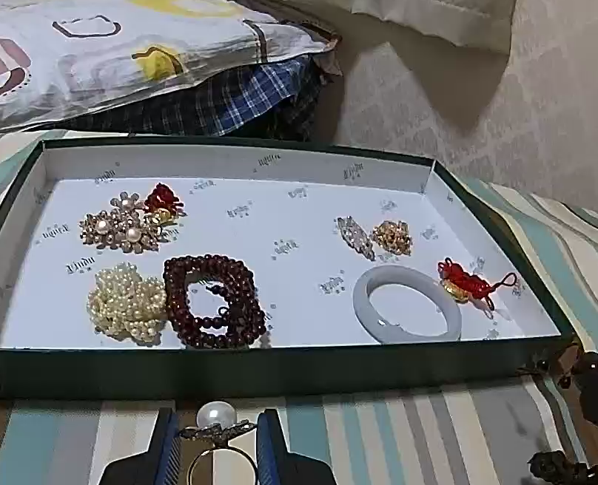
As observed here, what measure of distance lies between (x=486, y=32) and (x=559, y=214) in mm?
410

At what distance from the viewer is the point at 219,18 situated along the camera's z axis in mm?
842

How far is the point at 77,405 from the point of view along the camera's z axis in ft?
0.562

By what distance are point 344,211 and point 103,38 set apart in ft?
1.891

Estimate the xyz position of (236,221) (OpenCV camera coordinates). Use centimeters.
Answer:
(-4.3, -1.5, 31.2)

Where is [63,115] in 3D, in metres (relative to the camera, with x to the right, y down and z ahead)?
(-0.318, -0.189, 0.560)

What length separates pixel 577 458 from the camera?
8.01 inches

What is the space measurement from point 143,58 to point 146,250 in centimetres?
52.3

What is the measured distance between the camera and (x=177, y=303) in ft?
0.724

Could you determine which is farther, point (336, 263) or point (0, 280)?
point (336, 263)

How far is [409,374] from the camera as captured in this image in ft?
0.695

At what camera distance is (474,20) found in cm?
71.8

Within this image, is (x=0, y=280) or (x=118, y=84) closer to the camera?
(x=0, y=280)

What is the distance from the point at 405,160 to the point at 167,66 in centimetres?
47.4

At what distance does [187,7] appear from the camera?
2.880 feet

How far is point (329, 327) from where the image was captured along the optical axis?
24.5 cm

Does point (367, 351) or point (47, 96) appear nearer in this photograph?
point (367, 351)

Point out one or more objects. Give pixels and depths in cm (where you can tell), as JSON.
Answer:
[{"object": "pale bangle", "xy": [408, 316]}, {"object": "green tray", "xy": [249, 369], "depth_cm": 18.2}, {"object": "pearl ring", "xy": [217, 463]}, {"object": "red knot charm", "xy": [468, 282], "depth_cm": 29.3}, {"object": "dark red bracelet", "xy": [216, 301]}]
